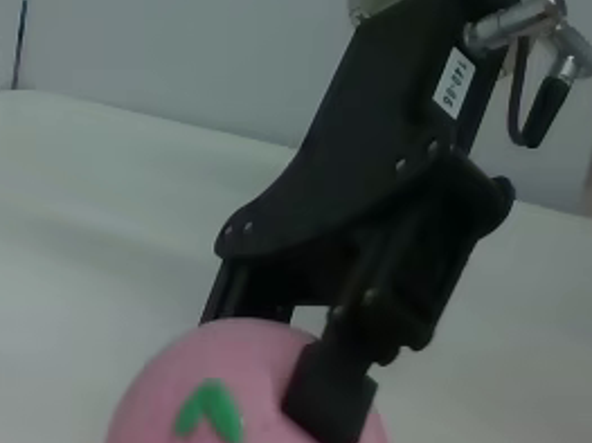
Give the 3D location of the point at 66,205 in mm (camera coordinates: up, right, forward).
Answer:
(7, -112, 663)

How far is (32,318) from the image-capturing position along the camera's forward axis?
524 mm

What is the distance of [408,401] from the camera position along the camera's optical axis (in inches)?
20.26

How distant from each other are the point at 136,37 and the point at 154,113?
5.0 centimetres

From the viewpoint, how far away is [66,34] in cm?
86.4

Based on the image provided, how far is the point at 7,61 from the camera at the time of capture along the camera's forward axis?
0.857 metres

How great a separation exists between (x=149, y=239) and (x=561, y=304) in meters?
0.189

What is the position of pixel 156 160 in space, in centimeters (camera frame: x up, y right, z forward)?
(3.4, -7.8, 77.2)

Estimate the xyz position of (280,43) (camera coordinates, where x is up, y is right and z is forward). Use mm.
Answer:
(109, -9, 837)

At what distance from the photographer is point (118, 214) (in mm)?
666

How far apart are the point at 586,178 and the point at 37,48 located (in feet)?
1.137

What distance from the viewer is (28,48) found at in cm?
87.1

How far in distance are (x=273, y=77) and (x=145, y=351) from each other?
360mm

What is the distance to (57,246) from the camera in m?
0.604

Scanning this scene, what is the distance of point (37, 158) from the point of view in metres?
0.732

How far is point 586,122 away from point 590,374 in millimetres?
269

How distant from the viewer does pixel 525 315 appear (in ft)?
2.060
